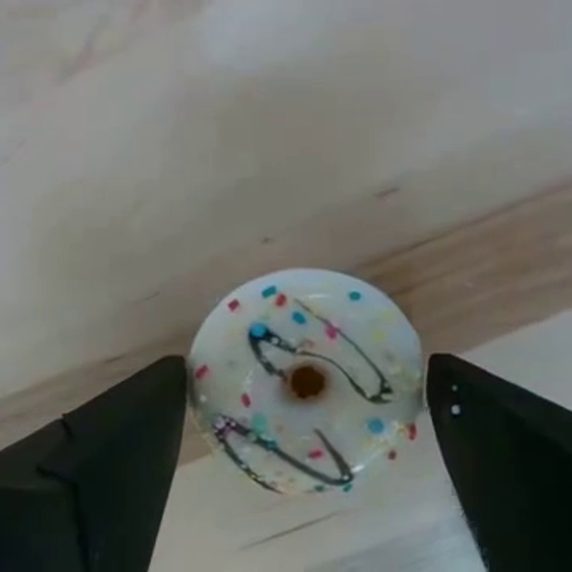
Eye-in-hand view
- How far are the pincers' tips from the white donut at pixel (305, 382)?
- Around 0.8 cm to the white donut at pixel (305, 382).
